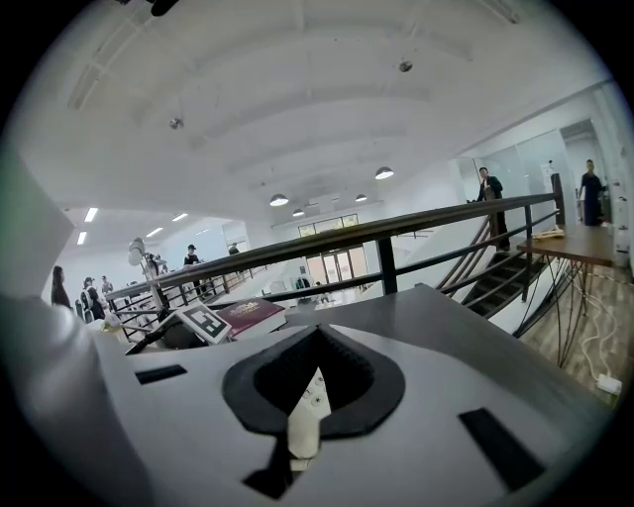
What's the camera depth reading for the point at (270, 118)? Reply in plain English.
Maybe 2.6 m.
how much further is the point at (349, 176) than the point at (315, 167) from the cam
Reply in plain English.
That's about 1.1 m.
Estimate the camera's range to the point at (273, 176). Reply in plain English.
It's 5.3 m away.
Out of the point at (383, 300) and the point at (291, 116), which one is the farther away? Reply in plain English.
The point at (291, 116) is farther.
What's the straight distance from the point at (349, 176) over to the point at (291, 116)? Reply in plain English.
It's about 4.2 m.
